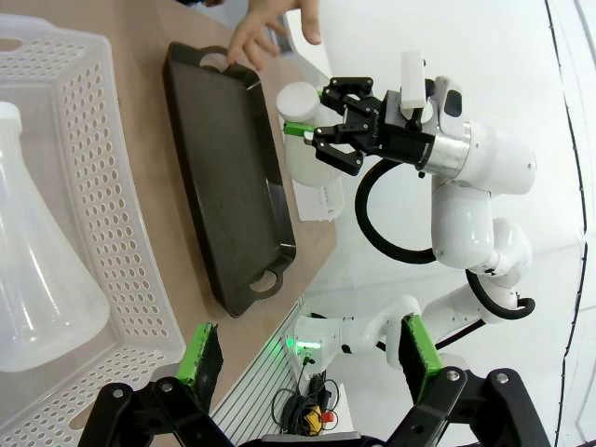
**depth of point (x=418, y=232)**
65.7 inches

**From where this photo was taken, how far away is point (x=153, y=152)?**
14.7 inches

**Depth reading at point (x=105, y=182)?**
9.8 inches

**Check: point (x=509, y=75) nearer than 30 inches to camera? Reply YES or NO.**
NO

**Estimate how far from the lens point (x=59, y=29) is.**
6.7 inches

